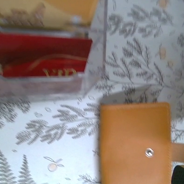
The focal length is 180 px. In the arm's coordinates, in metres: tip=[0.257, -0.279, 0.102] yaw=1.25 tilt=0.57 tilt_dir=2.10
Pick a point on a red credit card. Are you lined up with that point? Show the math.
Red credit card: pixel (31, 57)
Where the gripper would land: (46, 140)
Gap right in the picture ≈ -0.016 m
Gap up in the picture ≈ 0.071 m
Picture right, in the arm's axes = (cos(yaw), sin(yaw)) = (cos(1.25), sin(1.25)) = (0.315, 0.949)
Picture up, in the arm's axes = (-sin(yaw), cos(yaw)) = (-0.949, 0.315)
Move = gap right × picture right + gap up × picture up = -0.016 × (0.315, 0.949) + 0.071 × (-0.949, 0.315) = (-0.072, 0.007) m
Goal = tip + move = (0.257, -0.279) + (-0.072, 0.007) = (0.185, -0.272) m
Distance to move = √((-0.072)² + 0.007²) = 0.072 m
Lined up (within 0.02 m)? 0.072 ≥ 0.02, so no
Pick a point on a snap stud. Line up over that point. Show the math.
Snap stud: pixel (149, 152)
Where the gripper would land: (46, 140)
Gap right in the picture ≈ 0.104 m
Gap up in the picture ≈ -0.017 m
Picture right, in the arm's axes = (cos(yaw), sin(yaw)) = (cos(1.25), sin(1.25)) = (0.315, 0.949)
Picture up, in the arm's axes = (-sin(yaw), cos(yaw)) = (-0.949, 0.315)
Move = gap right × picture right + gap up × picture up = 0.104 × (0.315, 0.949) + (-0.017) × (-0.949, 0.315) = (0.049, 0.093) m
Goal = tip + move = (0.257, -0.279) + (0.049, 0.093) = (0.306, -0.186) m
Distance to move = √(0.049² + 0.093²) = 0.105 m
Lined up before moving (within 0.02 m)? 0.105 ≥ 0.02, so no
